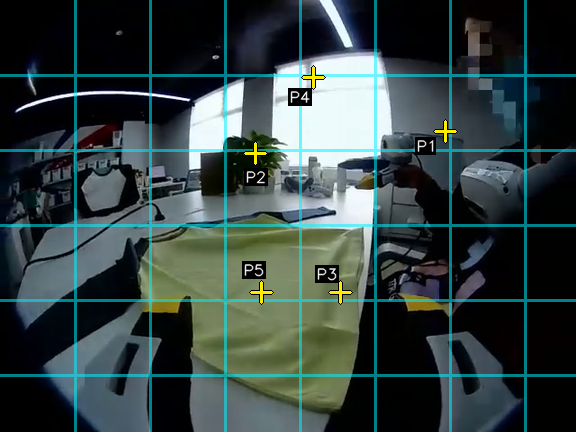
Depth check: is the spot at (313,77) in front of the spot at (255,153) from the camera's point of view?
No
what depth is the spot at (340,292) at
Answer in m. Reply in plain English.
About 0.20 metres.
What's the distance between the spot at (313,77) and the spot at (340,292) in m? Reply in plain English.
approx 2.97 metres
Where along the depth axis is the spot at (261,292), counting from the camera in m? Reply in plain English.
Roughly 0.20 metres from the viewpoint.
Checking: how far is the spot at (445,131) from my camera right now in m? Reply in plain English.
Somewhere near 1.60 metres.
